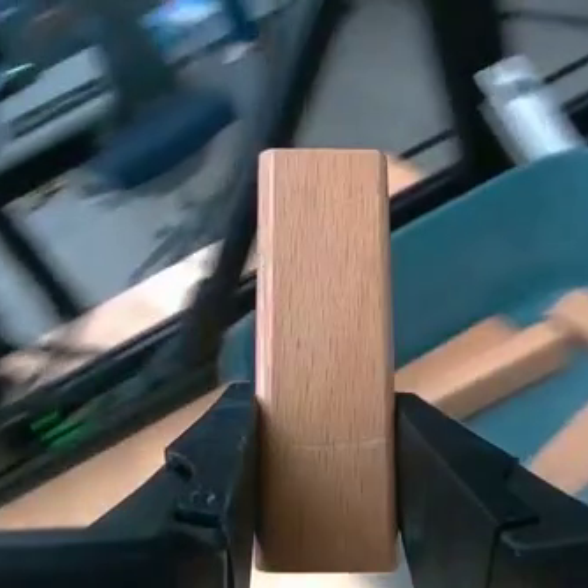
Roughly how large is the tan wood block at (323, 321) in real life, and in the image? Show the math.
True span: about 7.3 cm
Edges: (322, 148), (326, 572)
Span in pixels = sqrt((326 - 322)^2 + (572 - 148)^2) = 424 px
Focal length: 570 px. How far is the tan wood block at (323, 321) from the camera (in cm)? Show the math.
Depth = focal length * true span / span in pixels = 570 * 7.3 / 424 = 9.8 cm
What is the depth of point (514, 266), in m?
0.299
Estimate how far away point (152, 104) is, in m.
2.111
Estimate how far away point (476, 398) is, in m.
0.273
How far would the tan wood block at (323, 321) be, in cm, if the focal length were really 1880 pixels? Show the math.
Depth = focal length * true span / span in pixels = 1880 * 7.3 / 424 = 32.4 cm
